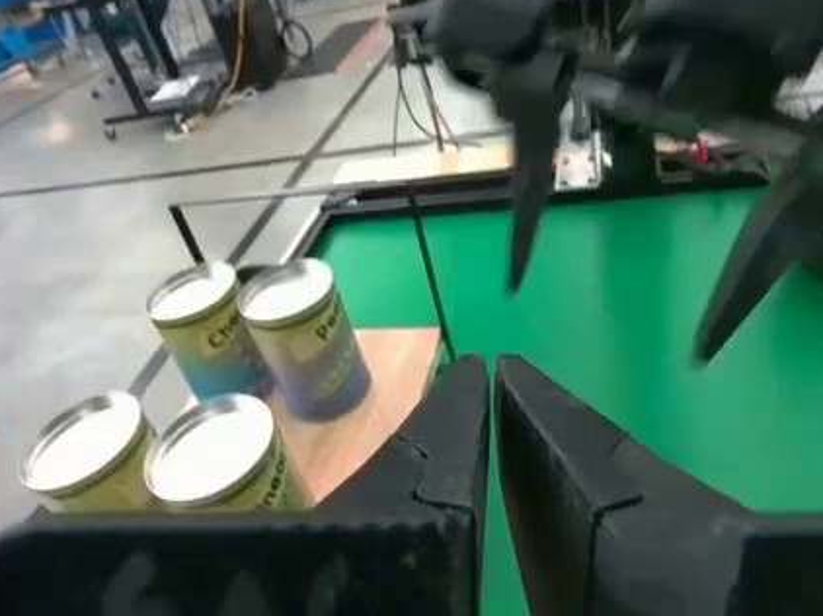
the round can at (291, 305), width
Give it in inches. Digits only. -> 2.4
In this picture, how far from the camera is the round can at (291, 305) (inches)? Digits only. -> 16.2
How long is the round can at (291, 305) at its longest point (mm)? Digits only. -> 112
